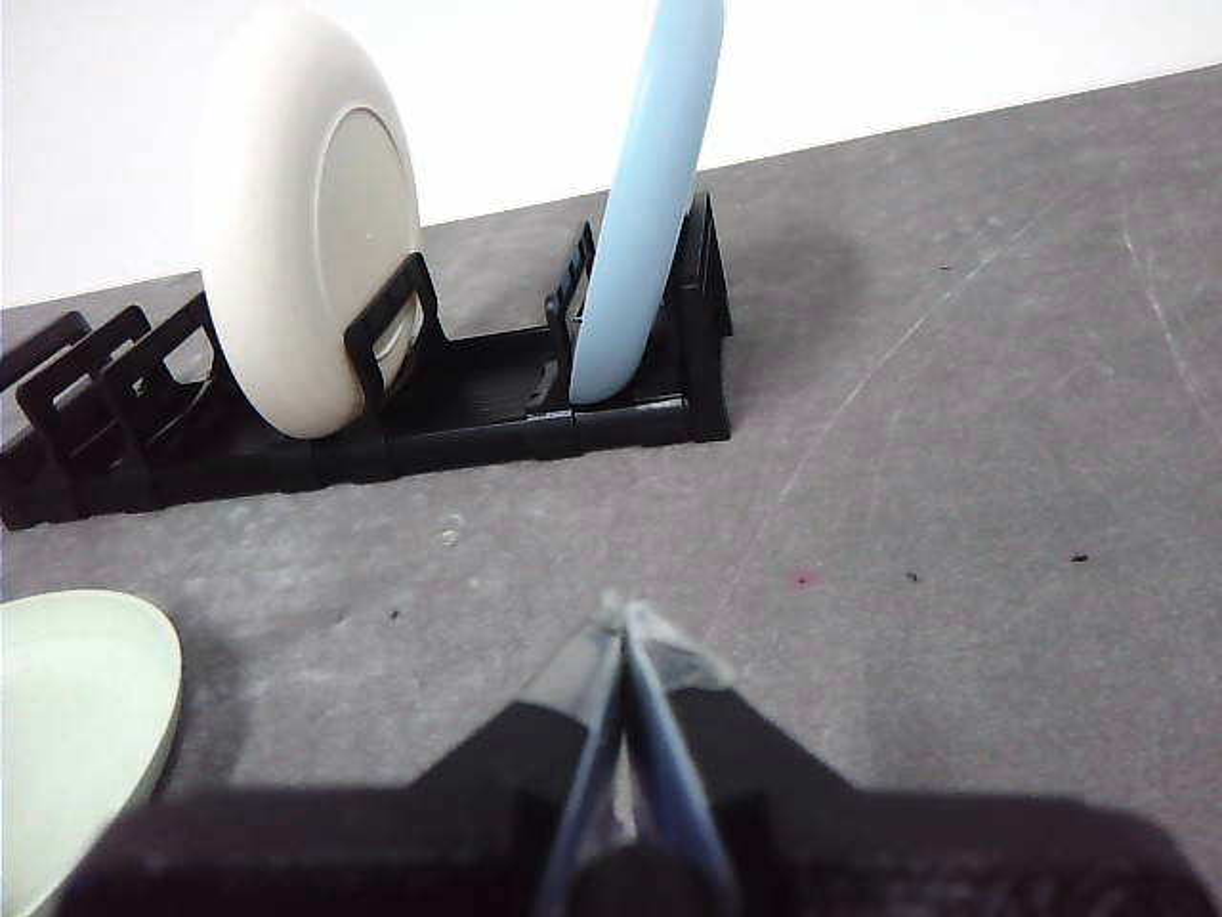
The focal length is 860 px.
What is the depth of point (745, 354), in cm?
45.2
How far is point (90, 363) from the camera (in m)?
0.476
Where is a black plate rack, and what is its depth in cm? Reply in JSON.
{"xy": [107, 444], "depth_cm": 48.4}
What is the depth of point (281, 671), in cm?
32.7
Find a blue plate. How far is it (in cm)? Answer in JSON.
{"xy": [652, 191], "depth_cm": 31.7}
